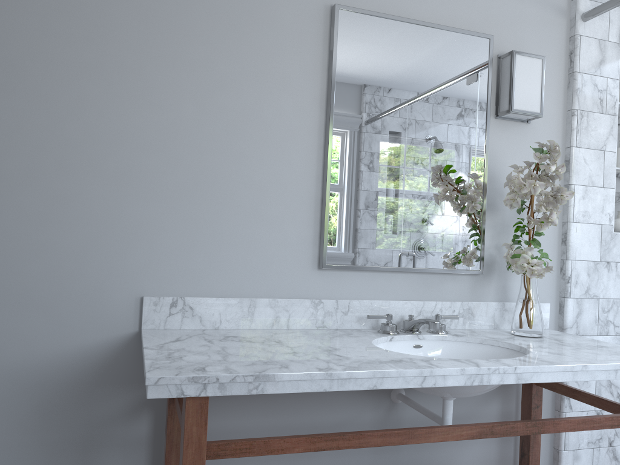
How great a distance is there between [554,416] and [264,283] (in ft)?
4.65

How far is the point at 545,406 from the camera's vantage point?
90.5 inches

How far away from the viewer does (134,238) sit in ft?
5.84

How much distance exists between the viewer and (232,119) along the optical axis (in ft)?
6.18

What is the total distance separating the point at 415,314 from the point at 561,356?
0.56 meters

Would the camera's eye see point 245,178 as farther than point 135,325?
Yes

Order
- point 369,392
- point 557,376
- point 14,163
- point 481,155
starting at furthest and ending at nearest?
point 481,155 → point 369,392 → point 14,163 → point 557,376

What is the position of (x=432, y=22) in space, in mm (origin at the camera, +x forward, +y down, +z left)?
(2137, -837, -486)

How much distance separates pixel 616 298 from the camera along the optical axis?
4.53 meters

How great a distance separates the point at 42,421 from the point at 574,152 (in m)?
2.27

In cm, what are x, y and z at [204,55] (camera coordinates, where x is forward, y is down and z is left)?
(185, -61, 36)

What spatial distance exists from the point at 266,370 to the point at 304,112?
103cm

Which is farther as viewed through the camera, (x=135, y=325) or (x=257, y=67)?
(x=257, y=67)

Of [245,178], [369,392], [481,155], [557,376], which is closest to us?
[557,376]

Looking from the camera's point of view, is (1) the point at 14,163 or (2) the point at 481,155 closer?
(1) the point at 14,163

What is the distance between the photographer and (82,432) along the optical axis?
173cm

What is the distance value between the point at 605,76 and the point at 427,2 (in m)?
4.32

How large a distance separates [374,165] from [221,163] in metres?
0.57

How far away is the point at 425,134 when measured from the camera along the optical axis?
2094 mm

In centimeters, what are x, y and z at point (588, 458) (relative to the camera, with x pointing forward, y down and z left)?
(426, 179, -221)

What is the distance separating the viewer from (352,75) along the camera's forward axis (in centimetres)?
200

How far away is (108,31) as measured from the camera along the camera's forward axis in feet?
5.76

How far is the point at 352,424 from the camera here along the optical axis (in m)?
2.02
